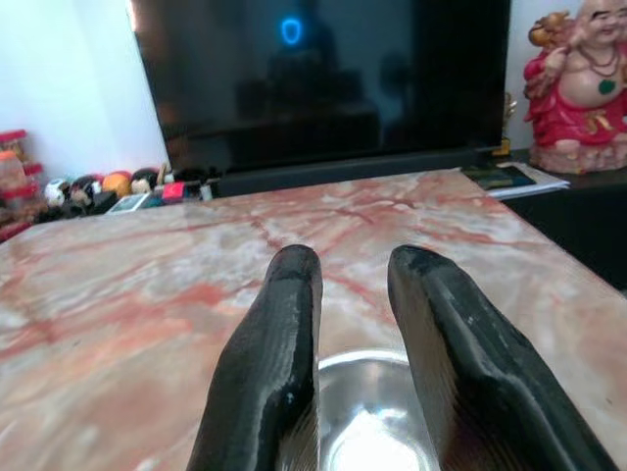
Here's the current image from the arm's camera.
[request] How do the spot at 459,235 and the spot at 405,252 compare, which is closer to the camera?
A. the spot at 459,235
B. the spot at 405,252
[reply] B
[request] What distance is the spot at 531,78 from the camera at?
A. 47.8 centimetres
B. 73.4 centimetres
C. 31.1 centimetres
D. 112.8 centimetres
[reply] D
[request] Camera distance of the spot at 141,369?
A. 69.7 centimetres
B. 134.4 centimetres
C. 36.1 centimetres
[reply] C
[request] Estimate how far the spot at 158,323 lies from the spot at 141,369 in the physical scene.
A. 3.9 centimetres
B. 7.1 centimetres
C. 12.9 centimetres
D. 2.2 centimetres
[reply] B
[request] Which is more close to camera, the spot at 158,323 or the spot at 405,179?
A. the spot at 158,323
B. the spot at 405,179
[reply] A
